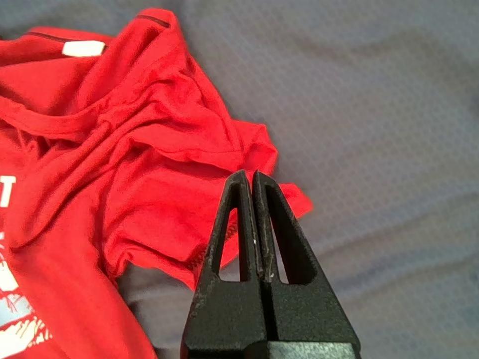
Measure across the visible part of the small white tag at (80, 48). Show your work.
True span: about 3.2 cm
Edge pixels: (63, 48), (103, 48)
Span in the image = 103 - 63 = 40 px
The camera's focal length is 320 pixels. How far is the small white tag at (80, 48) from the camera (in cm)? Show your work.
Distance from the camera = focal length * true span / span in the image = 320 * 3.2 / 40 = 25.6 cm
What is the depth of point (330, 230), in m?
0.251
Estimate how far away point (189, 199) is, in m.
0.248
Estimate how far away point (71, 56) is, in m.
0.257
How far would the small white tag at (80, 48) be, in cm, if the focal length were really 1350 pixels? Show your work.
Distance from the camera = focal length * true span / span in the image = 1350 * 3.2 / 40 = 108.0 cm
